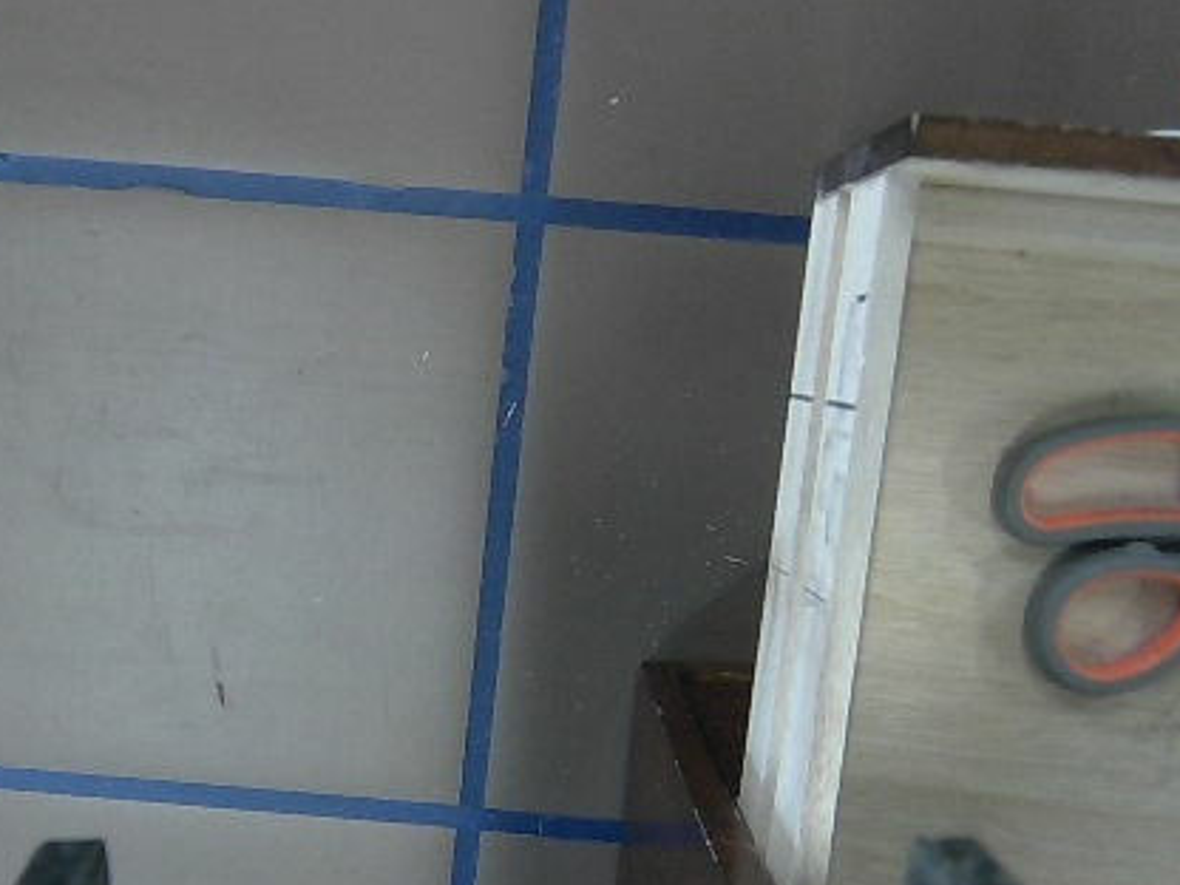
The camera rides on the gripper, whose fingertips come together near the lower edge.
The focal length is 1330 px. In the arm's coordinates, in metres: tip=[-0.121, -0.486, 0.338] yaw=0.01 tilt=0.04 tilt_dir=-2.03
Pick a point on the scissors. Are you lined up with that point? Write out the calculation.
Scissors: at (1172, 517)
Spot straight below the gripper: (482, 412)
Offset right in the image ~ 0.188 m
Offset up in the image ~ -0.012 m
Image right, in the arm's axes = (cos(yaw), sin(yaw)) = (cos(0.01), sin(0.01)) = (1.000, 0.010)
Image up, in the arm's axes = (-sin(yaw), cos(yaw)) = (-0.010, 1.000)
Move = offset right * image right + offset up * image up = 0.188 * (1.000, 0.010) + (-0.012) * (-0.010, 1.000) = (0.188, -0.010) m
Goal = tip + move = (-0.121, -0.486) + (0.188, -0.010) = (0.067, -0.496) m
Distance to move = sqrt(0.188**2 + (-0.010)**2) = 0.188 m
Lined up (within 0.02 m)? 0.188 >= 0.02, so no
